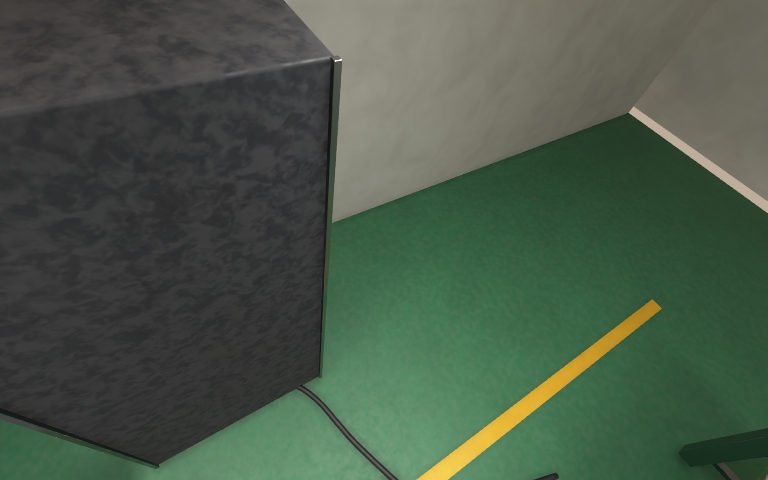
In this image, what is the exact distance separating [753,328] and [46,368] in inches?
187.31

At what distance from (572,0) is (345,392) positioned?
324.8 centimetres

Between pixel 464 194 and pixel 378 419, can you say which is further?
pixel 464 194

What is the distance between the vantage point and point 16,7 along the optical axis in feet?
2.359

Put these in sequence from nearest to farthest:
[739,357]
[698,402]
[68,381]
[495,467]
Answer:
1. [68,381]
2. [495,467]
3. [698,402]
4. [739,357]

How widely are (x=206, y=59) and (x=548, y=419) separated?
2849 millimetres

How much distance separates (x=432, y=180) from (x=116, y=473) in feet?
10.281

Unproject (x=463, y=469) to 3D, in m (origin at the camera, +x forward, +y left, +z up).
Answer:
(2.339, -0.490, -1.414)

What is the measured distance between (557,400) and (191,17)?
2962 mm

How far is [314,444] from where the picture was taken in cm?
229.8

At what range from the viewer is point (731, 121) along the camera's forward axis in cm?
448.6

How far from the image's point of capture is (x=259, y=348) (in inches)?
66.01

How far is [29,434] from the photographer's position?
2.119m

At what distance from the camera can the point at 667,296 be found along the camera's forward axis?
3.390m

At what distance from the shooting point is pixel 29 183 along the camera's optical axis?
65.1cm

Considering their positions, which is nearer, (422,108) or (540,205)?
(422,108)

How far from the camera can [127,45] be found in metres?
0.701

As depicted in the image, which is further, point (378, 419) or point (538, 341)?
point (538, 341)

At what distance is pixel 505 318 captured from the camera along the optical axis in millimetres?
3010

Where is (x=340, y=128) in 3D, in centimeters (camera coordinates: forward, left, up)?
(252.2, 28.9, 74.1)

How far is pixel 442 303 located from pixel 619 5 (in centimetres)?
290.2

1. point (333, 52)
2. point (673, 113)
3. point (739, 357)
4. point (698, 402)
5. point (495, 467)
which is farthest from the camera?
point (673, 113)

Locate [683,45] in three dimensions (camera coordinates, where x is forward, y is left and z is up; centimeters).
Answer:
(461.3, -363.8, 236.3)
